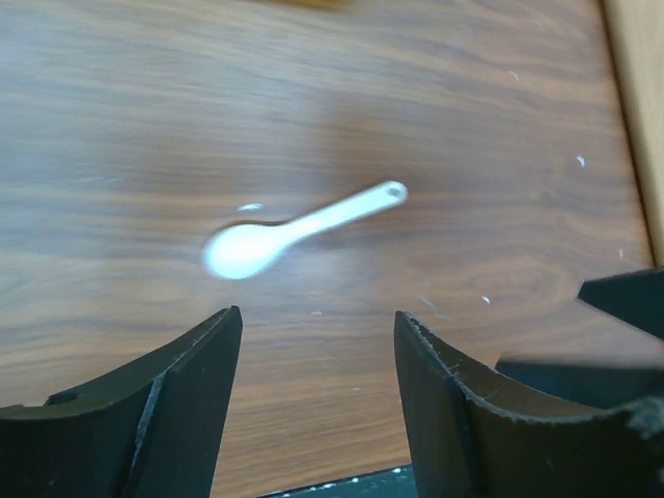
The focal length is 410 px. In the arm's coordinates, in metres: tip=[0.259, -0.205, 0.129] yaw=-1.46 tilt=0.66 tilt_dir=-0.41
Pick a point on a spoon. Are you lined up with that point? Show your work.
Spoon: at (241, 251)
Where the gripper would land if lowered vertically: (256, 243)
Error right in the image ≈ -0.009 m
Error up in the image ≈ -0.004 m
Image right, in the arm's axes = (cos(yaw), sin(yaw)) = (cos(-1.46), sin(-1.46)) = (0.111, -0.994)
Image up, in the arm's axes = (-sin(yaw), cos(yaw)) = (0.994, 0.111)
Move = error right × image right + error up × image up = -0.009 × (0.111, -0.994) + (-0.004) × (0.994, 0.111) = (-0.005, 0.009) m
New position = tip + move = (0.259, -0.205) + (-0.005, 0.009) = (0.254, -0.196) m
Distance to move = √((-0.005)² + 0.009²) = 0.010 m
Lined up (within 0.02 m)? 0.010 < 0.02, so yes
